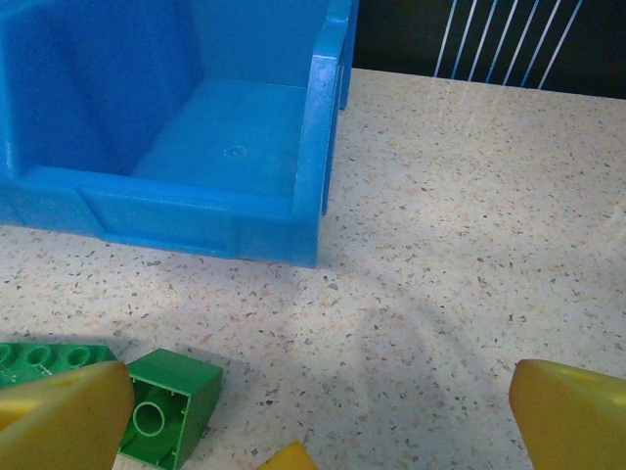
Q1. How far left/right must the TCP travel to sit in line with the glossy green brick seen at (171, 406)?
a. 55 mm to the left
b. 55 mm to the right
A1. a

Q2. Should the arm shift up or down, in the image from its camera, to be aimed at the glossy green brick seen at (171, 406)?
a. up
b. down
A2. b

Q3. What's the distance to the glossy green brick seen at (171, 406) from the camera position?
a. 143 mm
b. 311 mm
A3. a

